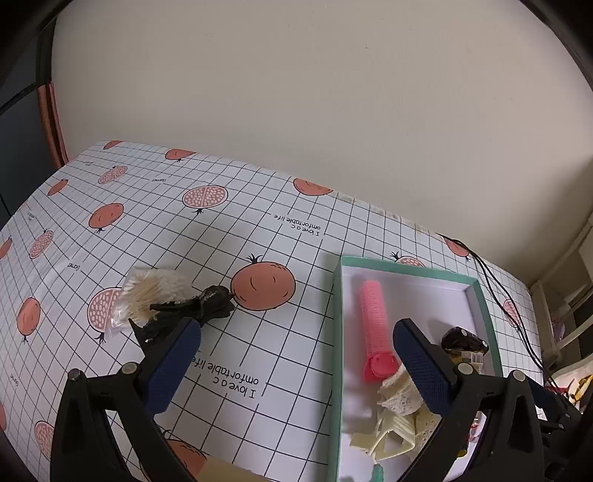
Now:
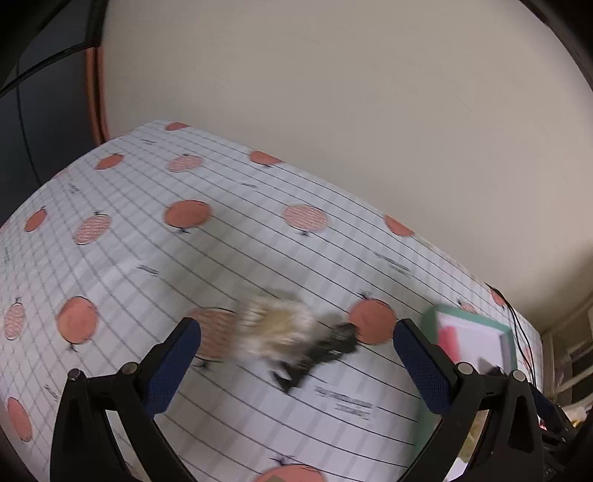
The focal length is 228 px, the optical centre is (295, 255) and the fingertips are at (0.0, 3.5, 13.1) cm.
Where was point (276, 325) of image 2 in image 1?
[143, 291]
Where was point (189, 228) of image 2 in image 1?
[105, 226]
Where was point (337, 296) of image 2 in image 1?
[221, 262]
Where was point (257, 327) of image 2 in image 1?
[128, 295]
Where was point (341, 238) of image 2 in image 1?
[239, 208]
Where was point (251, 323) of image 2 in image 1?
[126, 292]
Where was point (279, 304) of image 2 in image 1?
[152, 273]
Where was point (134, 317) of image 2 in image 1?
[61, 305]
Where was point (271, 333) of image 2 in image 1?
[137, 298]
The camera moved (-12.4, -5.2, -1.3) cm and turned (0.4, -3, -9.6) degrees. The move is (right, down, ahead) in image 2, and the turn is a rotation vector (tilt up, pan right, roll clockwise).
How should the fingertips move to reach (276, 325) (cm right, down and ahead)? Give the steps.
Same point in image 1: (143, 291)
Lens distortion: too large to triangulate
Depth by eye ≈ 20.7 cm
Right of the camera ≈ -1.8 cm
Down from the camera ≈ 6.6 cm
Offset = (right, down, depth) − fingertips = (-1.8, 6.6, 20.7) − (0.0, 3.5, 13.1) = (-1.8, 3.1, 7.6) cm
Is that point where the fingertips would close? no
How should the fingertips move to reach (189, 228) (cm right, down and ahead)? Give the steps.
Same point in image 1: (105, 226)
Lens distortion: too large to triangulate
Depth by eye ≈ 28.6 cm
Right of the camera ≈ -14.4 cm
Down from the camera ≈ -3.6 cm
Offset = (right, down, depth) − fingertips = (-14.4, -3.6, 28.6) − (0.0, 3.5, 13.1) = (-14.4, -7.1, 15.5) cm
Is that point where the fingertips would close? no
